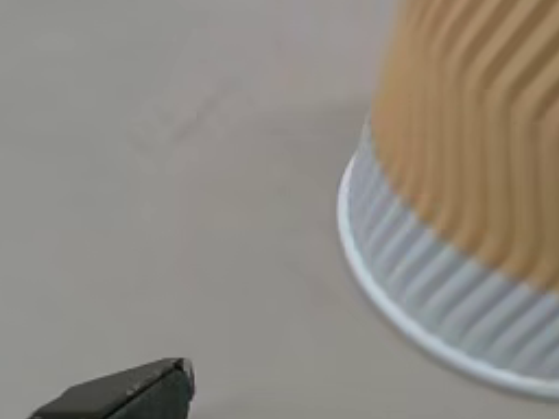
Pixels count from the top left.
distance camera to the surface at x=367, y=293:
0.133 meters.
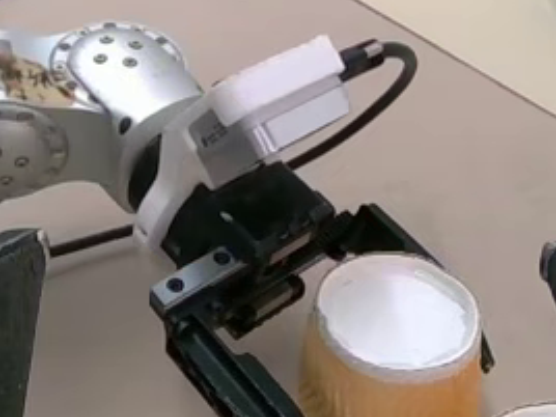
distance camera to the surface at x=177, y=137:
0.270 meters.
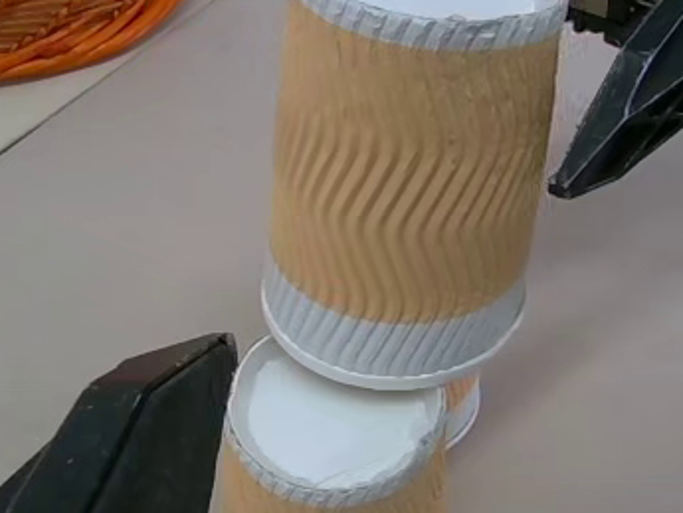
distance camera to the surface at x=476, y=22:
0.133 meters.
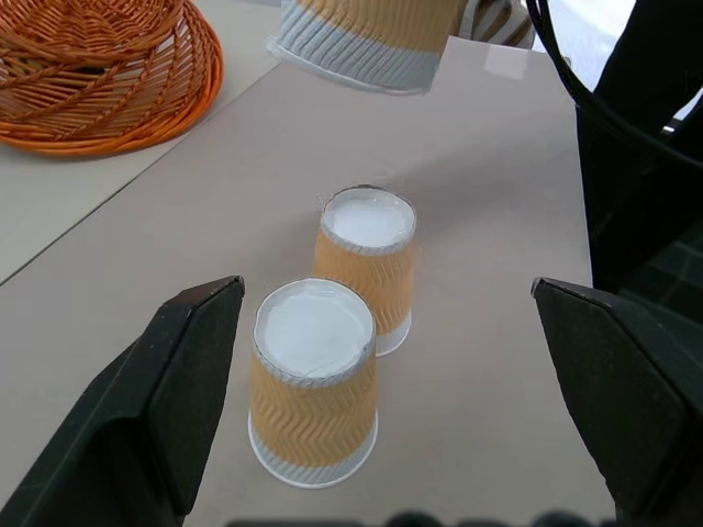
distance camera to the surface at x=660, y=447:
0.062 meters.
